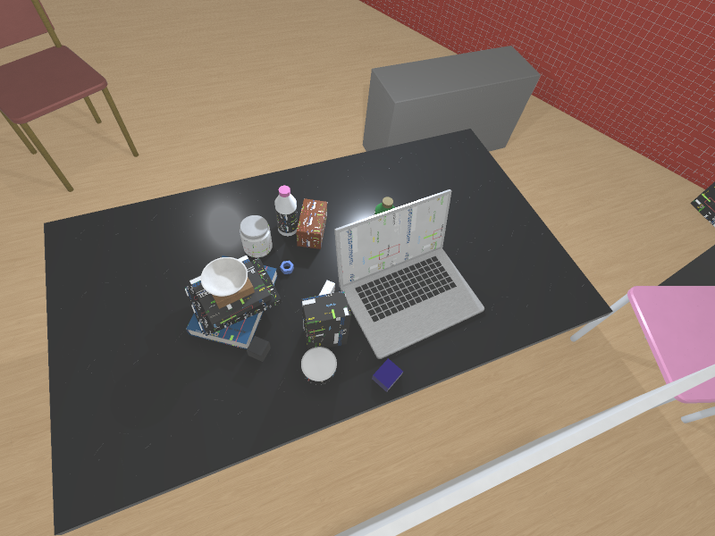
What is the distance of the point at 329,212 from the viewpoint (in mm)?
1286

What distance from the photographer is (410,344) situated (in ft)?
3.495

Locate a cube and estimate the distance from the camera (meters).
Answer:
(258,348), 0.995 meters

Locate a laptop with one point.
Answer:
(402, 275)

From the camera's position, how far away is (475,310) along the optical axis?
3.712 feet

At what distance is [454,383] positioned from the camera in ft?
5.948

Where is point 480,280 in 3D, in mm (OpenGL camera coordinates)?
(352, -35, -1200)

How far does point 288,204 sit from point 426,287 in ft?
1.443

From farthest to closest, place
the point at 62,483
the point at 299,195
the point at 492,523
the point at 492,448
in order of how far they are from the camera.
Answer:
1. the point at 492,448
2. the point at 492,523
3. the point at 299,195
4. the point at 62,483

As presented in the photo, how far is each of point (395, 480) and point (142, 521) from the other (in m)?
0.906

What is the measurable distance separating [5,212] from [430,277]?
2184 mm

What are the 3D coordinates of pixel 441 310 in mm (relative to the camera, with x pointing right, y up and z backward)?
(224, -114, -1123)

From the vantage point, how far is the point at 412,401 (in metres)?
1.757

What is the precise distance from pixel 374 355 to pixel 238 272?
1.288 ft

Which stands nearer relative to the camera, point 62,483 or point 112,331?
point 62,483

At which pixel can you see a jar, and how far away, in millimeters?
[256, 236], 1095 millimeters

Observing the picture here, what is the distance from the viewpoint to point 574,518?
61.97 inches

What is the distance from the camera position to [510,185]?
141.3cm

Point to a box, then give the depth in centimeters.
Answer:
(325,320), 90.9 centimeters

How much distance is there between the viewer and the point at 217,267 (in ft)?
3.298

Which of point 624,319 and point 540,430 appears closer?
point 540,430
